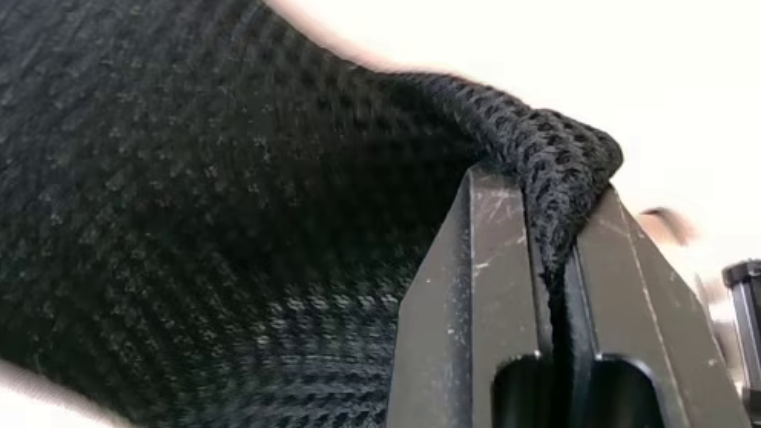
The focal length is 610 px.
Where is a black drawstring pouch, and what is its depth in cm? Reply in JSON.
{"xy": [209, 275], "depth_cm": 8.6}
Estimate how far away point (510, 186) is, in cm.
7.4
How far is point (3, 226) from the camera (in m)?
0.07
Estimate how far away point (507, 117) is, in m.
0.08
